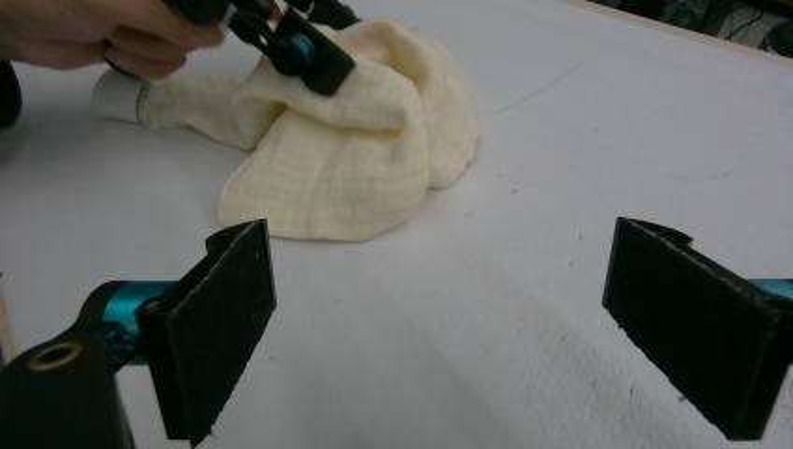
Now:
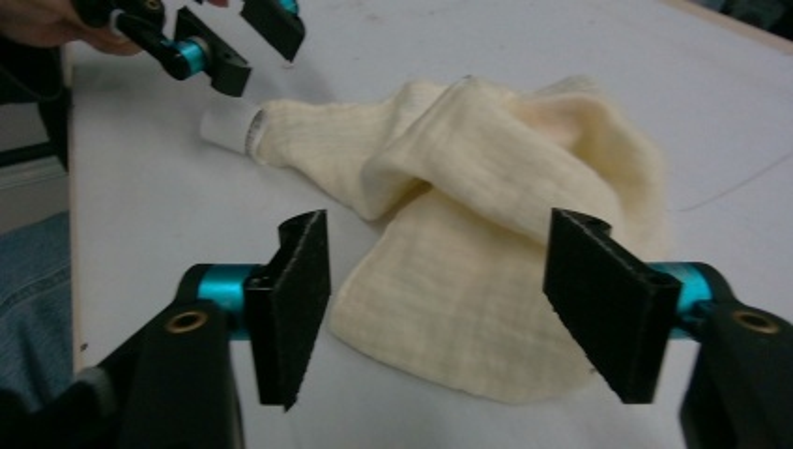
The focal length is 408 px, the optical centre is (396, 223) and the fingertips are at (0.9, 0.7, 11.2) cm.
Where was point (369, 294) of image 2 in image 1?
[245, 186]
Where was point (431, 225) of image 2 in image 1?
[289, 131]
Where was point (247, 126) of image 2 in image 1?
[135, 96]
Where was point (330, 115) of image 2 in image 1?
[211, 86]
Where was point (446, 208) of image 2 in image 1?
[299, 119]
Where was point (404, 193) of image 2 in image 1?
[269, 119]
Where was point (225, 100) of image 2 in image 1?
[113, 80]
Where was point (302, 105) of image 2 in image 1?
[185, 78]
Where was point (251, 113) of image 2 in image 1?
[136, 85]
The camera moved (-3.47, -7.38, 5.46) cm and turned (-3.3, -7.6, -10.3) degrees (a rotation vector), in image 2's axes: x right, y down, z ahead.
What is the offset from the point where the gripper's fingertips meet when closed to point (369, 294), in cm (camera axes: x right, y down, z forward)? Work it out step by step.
In image 1: (245, 186)
Lens distortion: small
With the camera's turn undone = (245, 186) rotated by (3.3, 7.6, 10.3) degrees = (313, 143)
Shift in y = 143 - 294 = -151 px
Pixels from centre = 143 - 223 = -80 px
Depth = (focal length · move down - pixels from centre · move ahead) / shift = (408 · (-7.38) - (-80) · 5.46) / (-151) = (-3011.04 - (-436.8)) / (-151) = -2574.24 / (-151) = 17.0 cm
Right of the camera = (x - centre x) · depth / focal length = (369 - 396) · 17.0 / 408 = -1.1 cm
Down from the camera = (y - centre y) · depth / focal length = (294 - 223) · 17.0 / 408 = 3.0 cm
Offset = (right, down, depth) - fingertips = (-1.1, 3.0, 17.0) - (0.9, 0.7, 11.2) = (-2.0, 2.3, 5.8) cm
If I closed now, would that point be between the fingertips? no
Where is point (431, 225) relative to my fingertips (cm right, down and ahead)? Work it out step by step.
In image 1: (289, 131)
Lens distortion: small
With the camera's turn undone = (289, 131) rotated by (3.3, 7.6, 10.3) degrees = (364, 96)
Shift in y = 96 - 225 = -129 px
Pixels from centre = 96 - 223 = -127 px
Depth = (focal length · move down - pixels from centre · move ahead) / shift = (408 · (-7.38) - (-127) · 5.46) / (-129) = (-3011.04 - (-693.42)) / (-129) = -2317.62 / (-129) = 18.0 cm
Right of the camera = (x - centre x) · depth / focal length = (431 - 396) · 18.0 / 408 = 1.5 cm
Down from the camera = (y - centre y) · depth / focal length = (225 - 223) · 18.0 / 408 = 0.1 cm
Offset = (right, down, depth) - fingertips = (1.5, 0.1, 18.0) - (0.9, 0.7, 11.2) = (0.6, -0.6, 6.8) cm
If I closed now, would that point be between the fingertips? no
